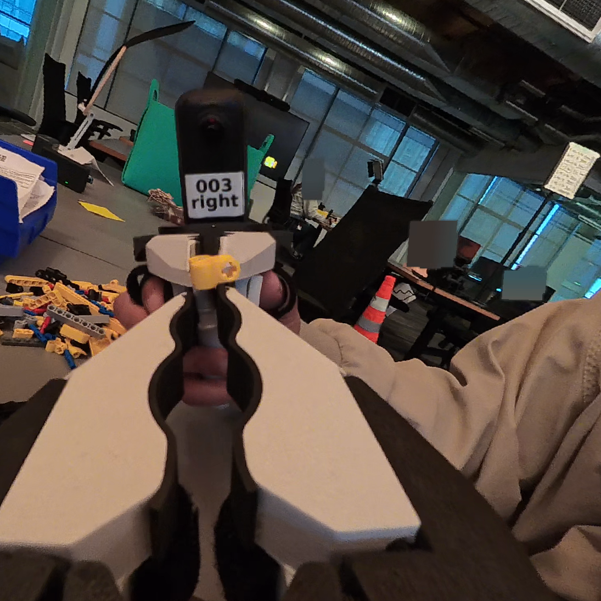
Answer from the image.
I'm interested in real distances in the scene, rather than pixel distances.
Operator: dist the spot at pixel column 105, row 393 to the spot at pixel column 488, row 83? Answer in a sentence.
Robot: The 3D distance between the spot at pixel column 105, row 393 and the spot at pixel column 488, row 83 comes to 614.1 cm.
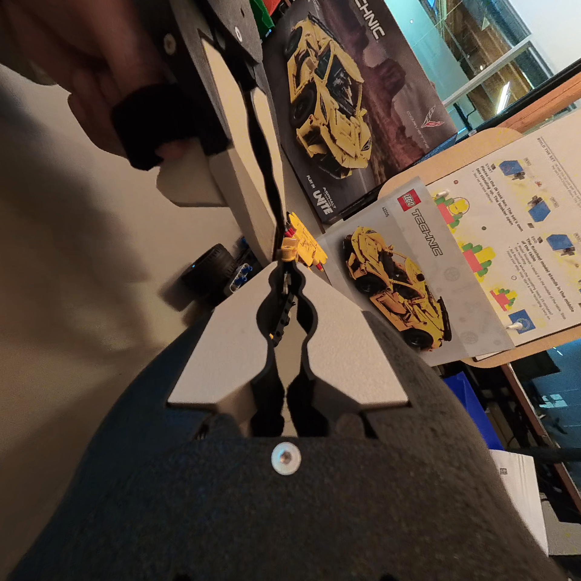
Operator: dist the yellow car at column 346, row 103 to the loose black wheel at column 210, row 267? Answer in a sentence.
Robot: The 3D distance between the yellow car at column 346, row 103 and the loose black wheel at column 210, row 267 comes to 44.7 cm.
